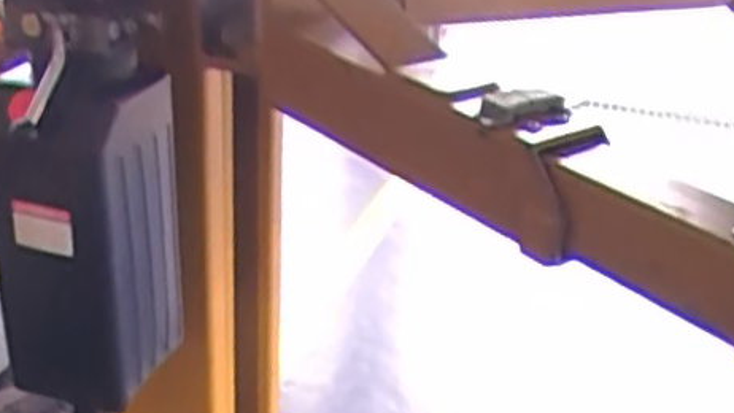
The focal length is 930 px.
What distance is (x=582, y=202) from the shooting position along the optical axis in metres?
0.812

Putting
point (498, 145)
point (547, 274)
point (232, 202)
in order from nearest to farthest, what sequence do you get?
point (498, 145) < point (232, 202) < point (547, 274)

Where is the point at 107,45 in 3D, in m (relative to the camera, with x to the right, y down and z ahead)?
(-0.305, -0.190, 1.095)

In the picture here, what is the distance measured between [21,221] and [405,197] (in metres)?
1.905

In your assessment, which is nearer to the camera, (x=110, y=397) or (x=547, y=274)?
(x=110, y=397)

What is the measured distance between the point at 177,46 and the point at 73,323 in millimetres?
372

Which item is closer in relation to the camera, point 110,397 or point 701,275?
point 701,275

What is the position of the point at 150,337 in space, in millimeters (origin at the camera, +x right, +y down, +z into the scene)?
(-298, 180, 1277)

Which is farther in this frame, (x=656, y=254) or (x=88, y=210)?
(x=88, y=210)

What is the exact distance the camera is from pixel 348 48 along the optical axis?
1.018 meters

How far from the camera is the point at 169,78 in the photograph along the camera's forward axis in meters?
1.189

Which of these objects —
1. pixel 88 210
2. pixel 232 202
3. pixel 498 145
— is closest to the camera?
pixel 498 145

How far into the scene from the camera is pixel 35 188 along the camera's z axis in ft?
3.618

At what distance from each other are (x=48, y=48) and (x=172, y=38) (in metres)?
0.165

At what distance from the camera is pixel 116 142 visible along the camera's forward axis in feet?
3.648

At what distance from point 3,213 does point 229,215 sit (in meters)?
0.436

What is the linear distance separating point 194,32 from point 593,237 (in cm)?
63.5

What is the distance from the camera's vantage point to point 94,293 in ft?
3.752

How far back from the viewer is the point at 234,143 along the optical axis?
4.930ft

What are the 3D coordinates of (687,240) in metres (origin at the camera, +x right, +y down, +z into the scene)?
(0.239, 0.025, 0.691)

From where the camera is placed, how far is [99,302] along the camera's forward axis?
3.781ft

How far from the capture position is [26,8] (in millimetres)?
1074

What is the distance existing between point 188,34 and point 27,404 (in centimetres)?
124.6
